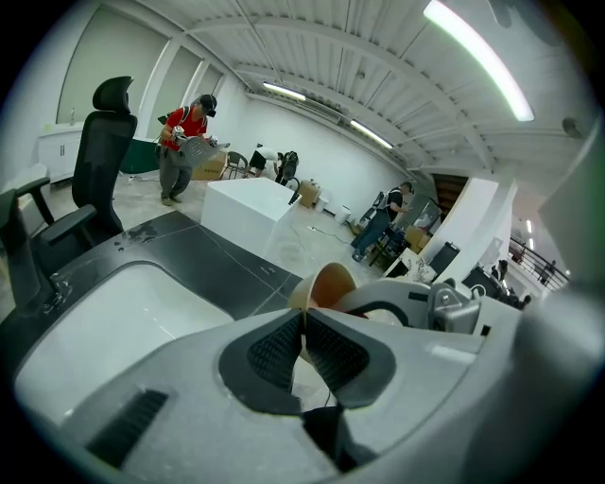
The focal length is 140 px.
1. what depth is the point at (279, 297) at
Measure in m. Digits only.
0.32
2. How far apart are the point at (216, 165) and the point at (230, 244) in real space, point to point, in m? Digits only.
2.97
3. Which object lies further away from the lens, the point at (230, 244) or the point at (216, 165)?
point at (216, 165)
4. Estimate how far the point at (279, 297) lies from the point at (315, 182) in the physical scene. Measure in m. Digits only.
4.59
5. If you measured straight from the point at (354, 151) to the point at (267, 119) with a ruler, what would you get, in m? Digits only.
2.94
